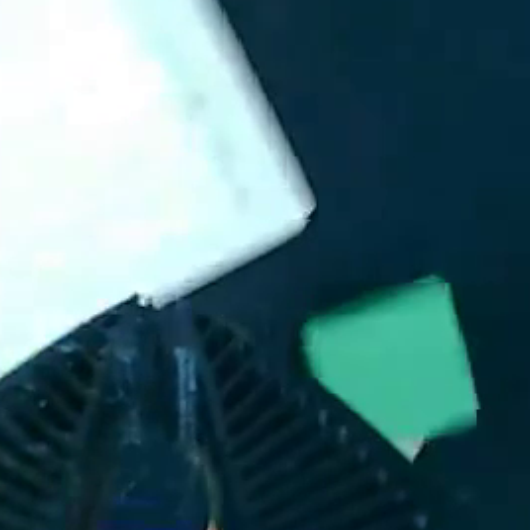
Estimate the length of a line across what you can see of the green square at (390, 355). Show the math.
Physical size ~ 4.0 cm
Edge pixels: (365, 294), (426, 442)
Size in pixels = sqrt((426 - 365)**2 + (442 - 294)**2) = 160 px
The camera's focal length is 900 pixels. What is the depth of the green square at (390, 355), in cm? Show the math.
Distance from the camera = focal length * physical size / size in pixels = 900 * 4.0 / 160 = 22.5 cm
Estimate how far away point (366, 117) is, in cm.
20.8
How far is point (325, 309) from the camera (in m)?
0.218
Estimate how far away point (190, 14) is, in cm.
19.4
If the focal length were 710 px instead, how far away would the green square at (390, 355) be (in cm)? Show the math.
Distance from the camera = focal length * physical size / size in pixels = 710 * 4.0 / 160 = 17.8 cm
